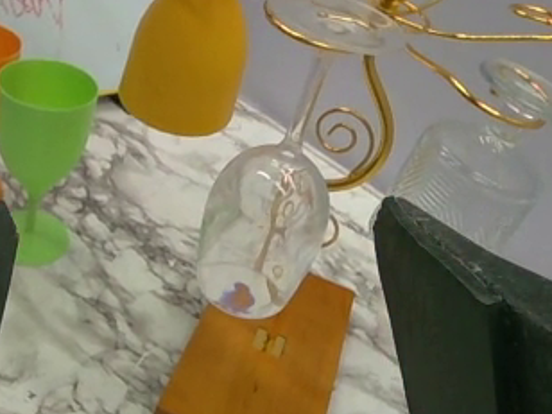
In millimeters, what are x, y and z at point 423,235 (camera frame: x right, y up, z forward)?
(24, -4, 119)

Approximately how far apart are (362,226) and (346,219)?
2.0cm

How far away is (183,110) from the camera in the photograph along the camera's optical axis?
1.502 feet

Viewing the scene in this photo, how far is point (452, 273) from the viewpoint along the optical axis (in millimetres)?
103

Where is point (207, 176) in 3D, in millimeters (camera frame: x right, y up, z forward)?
(-80, 36, 810)

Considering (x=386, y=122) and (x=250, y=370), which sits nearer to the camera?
(x=386, y=122)

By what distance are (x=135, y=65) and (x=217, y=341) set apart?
0.246 metres

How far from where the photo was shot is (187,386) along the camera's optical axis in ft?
1.786

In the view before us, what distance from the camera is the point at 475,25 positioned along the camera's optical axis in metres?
0.747

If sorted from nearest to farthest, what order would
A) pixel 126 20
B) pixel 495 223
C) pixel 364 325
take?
pixel 495 223, pixel 364 325, pixel 126 20

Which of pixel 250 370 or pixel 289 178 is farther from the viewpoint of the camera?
pixel 250 370

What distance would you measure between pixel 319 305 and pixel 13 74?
1.114 ft

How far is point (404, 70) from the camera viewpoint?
82.6cm

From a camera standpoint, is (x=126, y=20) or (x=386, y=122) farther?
(x=126, y=20)

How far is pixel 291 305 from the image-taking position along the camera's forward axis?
2.137 ft

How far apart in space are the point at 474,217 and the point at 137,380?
1.019 feet

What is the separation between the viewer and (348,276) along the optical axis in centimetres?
73.9

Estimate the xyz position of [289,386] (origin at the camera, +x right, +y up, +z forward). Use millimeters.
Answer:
(9, -140, 575)

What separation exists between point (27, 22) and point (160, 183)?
0.245m

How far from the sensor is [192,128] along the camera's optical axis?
46.7cm

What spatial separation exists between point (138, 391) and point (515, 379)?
0.502 meters

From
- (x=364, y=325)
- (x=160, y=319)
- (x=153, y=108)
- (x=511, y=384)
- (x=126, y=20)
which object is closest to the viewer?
(x=511, y=384)

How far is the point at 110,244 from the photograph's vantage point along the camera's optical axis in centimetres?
67.4
